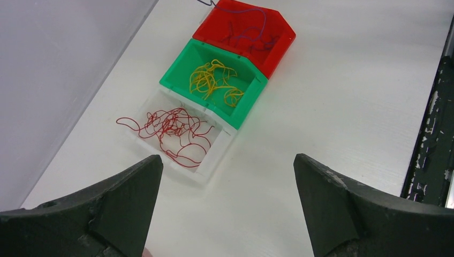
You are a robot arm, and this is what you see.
Range to the green tray located at (172, 81)? (Unit: mm) Format: JSON

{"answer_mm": 478}

In this wrist-cam shot, is the green tray located at (172, 81) on the left or the right side of the fingers? Format: JSON

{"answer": "left"}

